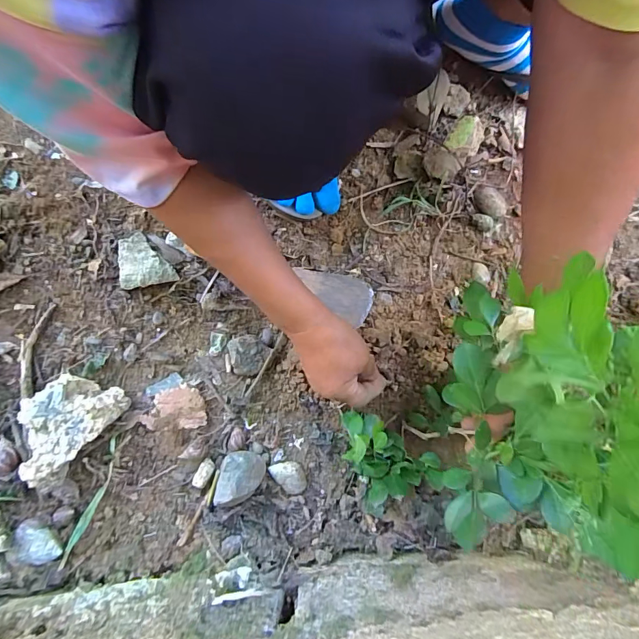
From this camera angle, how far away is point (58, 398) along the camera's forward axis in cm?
43.3

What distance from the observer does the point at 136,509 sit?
0.454 meters

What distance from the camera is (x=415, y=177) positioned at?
1.726ft

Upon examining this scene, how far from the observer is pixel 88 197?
48.1cm

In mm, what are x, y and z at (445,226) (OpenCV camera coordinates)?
(178, -133, 536)

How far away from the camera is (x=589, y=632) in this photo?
0.281 m

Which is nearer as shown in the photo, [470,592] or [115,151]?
[115,151]

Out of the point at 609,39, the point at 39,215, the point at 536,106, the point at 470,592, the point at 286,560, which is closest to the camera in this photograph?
the point at 609,39

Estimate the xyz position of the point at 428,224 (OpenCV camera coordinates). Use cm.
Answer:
(15.4, -13.6, 53.6)

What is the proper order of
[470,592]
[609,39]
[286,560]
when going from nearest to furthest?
[609,39]
[470,592]
[286,560]

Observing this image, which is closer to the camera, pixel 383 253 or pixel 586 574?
pixel 586 574

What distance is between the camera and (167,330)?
0.494m

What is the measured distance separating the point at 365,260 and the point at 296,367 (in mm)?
169

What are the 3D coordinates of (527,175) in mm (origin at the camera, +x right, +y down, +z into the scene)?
(156, -109, 281)

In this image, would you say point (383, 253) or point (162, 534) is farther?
point (383, 253)

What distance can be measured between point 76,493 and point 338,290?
1.222ft

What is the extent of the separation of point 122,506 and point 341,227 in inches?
16.22

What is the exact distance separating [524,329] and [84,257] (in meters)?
0.487

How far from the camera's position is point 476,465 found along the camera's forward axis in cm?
37.1

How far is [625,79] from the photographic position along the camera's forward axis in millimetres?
198

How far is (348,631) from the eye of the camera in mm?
317

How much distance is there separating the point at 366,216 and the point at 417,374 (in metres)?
0.220

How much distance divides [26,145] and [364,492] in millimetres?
573
